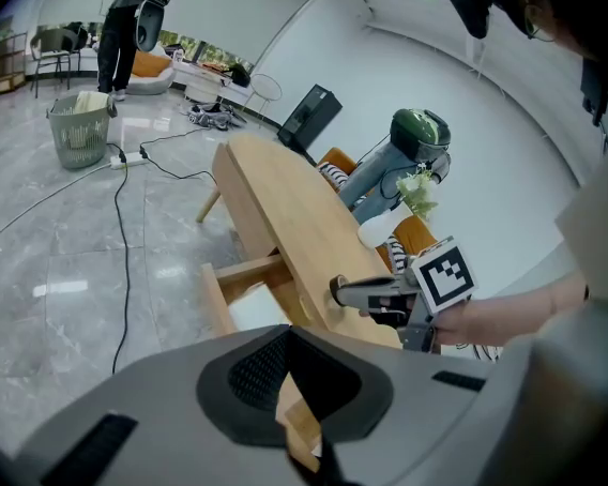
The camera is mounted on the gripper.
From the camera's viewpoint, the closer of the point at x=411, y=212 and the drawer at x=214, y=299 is the drawer at x=214, y=299.
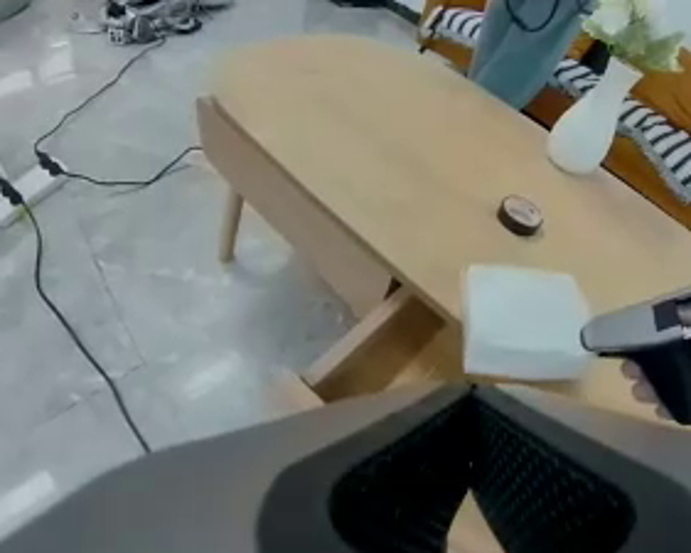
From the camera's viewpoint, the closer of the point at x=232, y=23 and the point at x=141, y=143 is the point at x=141, y=143.
